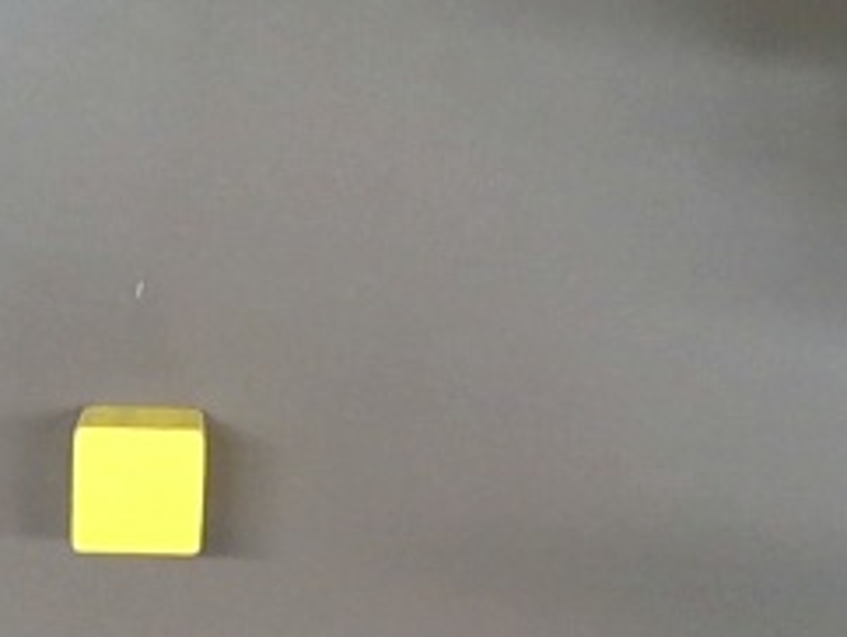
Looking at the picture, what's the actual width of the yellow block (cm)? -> 4.9
